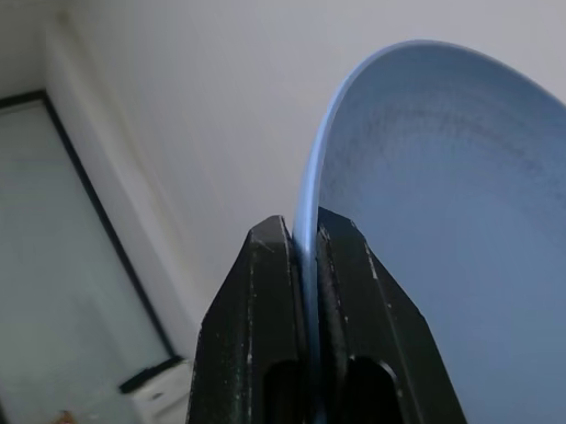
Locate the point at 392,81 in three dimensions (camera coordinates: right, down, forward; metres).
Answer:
(0.035, -0.043, 0.142)

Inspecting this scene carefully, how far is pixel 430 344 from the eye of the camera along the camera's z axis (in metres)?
0.065

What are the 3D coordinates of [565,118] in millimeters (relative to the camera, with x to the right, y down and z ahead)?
(118, -39, 187)

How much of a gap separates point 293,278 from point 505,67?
15.0cm

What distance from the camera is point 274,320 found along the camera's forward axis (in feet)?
0.209

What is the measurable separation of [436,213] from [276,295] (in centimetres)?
9.7

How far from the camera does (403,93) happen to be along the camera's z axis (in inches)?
5.84

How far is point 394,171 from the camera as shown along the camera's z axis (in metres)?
0.140

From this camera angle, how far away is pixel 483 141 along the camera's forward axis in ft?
0.575

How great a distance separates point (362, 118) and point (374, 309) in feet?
0.260

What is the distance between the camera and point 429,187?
15.0cm

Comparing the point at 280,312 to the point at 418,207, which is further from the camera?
the point at 418,207

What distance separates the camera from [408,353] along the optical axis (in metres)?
0.063

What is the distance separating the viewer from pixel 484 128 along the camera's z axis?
0.177 meters

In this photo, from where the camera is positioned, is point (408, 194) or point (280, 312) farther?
point (408, 194)

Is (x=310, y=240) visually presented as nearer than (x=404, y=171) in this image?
Yes

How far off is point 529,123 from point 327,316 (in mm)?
161

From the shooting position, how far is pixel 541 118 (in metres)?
0.186

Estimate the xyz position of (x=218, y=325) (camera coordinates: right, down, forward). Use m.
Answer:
(-0.010, 0.017, 0.064)
